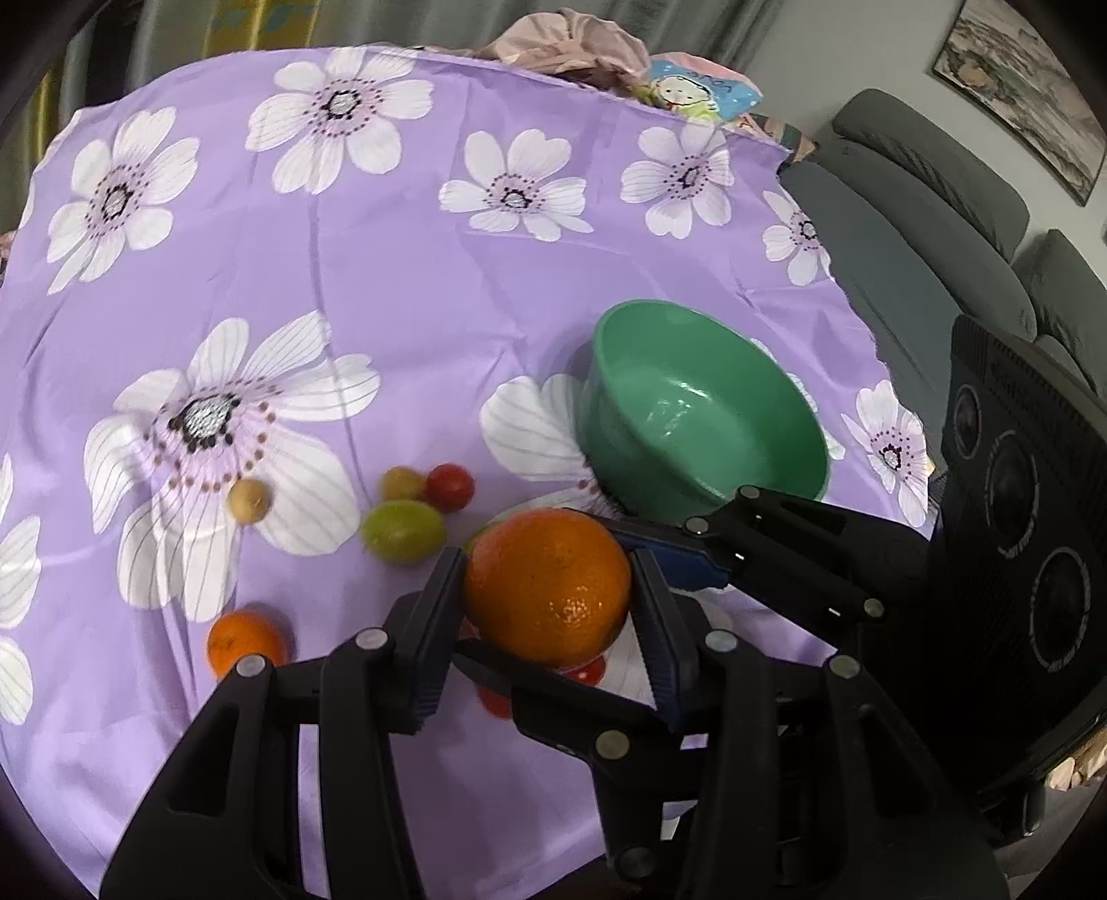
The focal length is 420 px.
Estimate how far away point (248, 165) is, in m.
0.33
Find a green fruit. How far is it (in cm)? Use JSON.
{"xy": [401, 532], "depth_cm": 20.5}
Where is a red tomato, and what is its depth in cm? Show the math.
Pixel: (451, 485)
Edges: (429, 472), (468, 502)
Span in the image = √((468 - 429)² + (502 - 472)²) = 49 px
Real span ≈ 2.9 cm
Depth = focal length × real span / span in the image = 420 × 2.9 / 49 = 24.9 cm
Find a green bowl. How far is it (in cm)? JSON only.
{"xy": [690, 414], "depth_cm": 37.3}
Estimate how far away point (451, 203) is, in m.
0.49
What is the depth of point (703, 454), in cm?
35.1
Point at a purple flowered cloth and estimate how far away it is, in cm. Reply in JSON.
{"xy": [305, 273], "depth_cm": 32.6}
